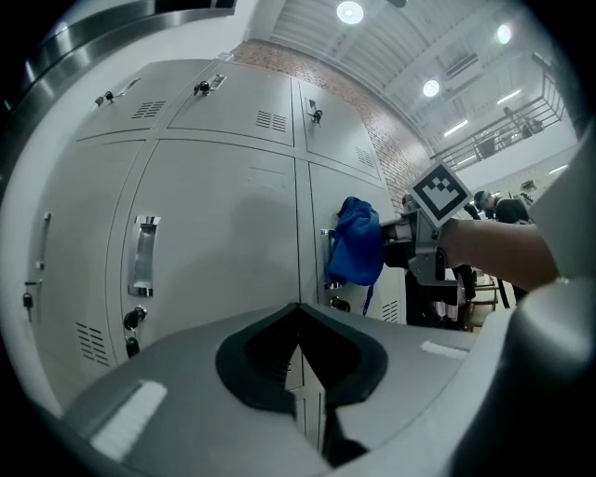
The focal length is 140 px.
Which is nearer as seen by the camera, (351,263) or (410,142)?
(351,263)

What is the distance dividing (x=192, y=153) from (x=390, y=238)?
34.1cm

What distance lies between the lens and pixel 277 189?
229mm

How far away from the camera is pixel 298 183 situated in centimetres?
25.0

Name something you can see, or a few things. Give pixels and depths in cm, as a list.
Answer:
- cloth [355, 244]: 19.7 cm

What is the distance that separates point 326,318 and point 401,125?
17.319 ft

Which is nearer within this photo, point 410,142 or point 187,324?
point 187,324

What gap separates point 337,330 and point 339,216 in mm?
229

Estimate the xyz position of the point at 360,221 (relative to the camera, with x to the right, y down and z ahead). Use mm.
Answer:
(97, -25, 208)

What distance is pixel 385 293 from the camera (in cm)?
28.5

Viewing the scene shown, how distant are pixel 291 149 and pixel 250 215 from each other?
0.571ft

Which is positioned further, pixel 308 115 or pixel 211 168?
pixel 308 115

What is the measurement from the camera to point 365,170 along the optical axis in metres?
0.361

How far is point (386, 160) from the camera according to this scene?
5.727ft

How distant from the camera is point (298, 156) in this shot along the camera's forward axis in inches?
10.55

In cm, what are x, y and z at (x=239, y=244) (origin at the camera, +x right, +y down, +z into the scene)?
(-8.2, 1.0, 18.6)

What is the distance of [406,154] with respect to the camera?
2282 mm

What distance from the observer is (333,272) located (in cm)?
19.4
